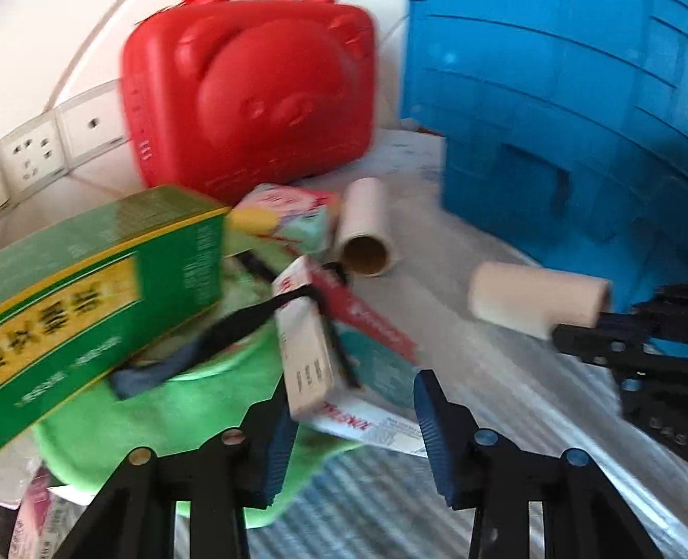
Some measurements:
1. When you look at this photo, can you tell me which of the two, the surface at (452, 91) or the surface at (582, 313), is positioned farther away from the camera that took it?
surface at (452, 91)
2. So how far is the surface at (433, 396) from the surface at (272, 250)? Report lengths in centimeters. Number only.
13.6
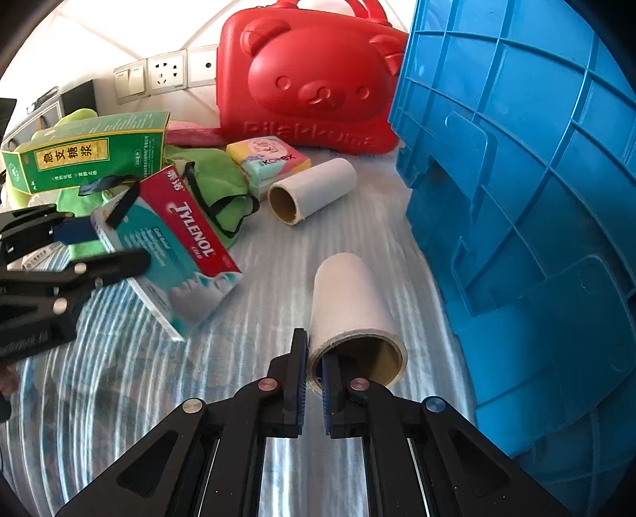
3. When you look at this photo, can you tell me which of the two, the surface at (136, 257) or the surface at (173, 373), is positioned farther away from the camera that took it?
surface at (173, 373)
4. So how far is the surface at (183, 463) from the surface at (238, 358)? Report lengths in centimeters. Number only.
11.5
